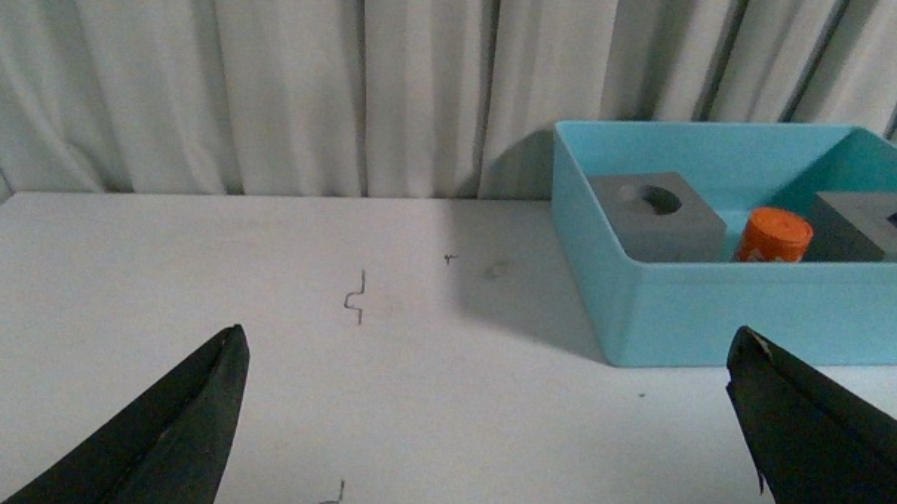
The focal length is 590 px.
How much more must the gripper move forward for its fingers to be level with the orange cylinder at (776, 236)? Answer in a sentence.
Moving straight along its axis, the tool tip reaches the level of the orange cylinder at (776, 236) after 304 mm.
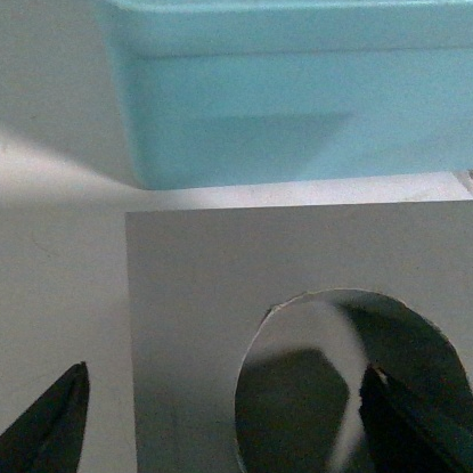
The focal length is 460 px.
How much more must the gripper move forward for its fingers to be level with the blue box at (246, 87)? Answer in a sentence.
Moving straight along its axis, the tool tip reaches the level of the blue box at (246, 87) after 47 mm.
